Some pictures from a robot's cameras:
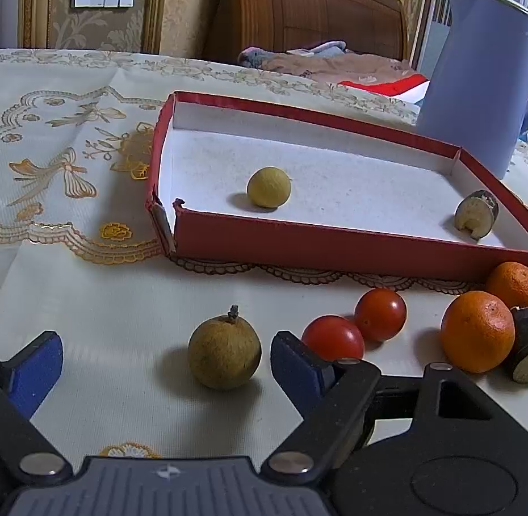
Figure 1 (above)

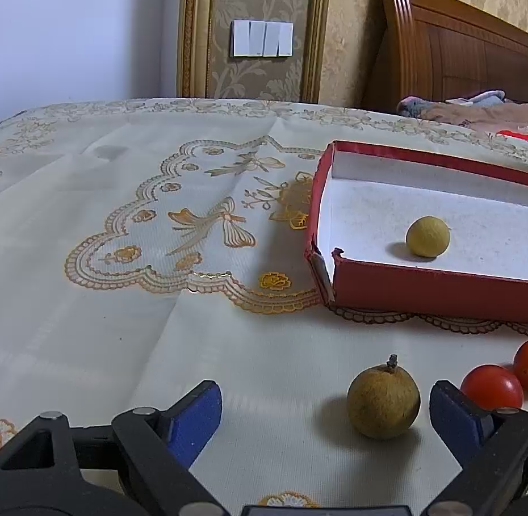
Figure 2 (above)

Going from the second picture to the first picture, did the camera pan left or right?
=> right
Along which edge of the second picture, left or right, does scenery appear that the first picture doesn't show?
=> left
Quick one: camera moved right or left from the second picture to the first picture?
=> right
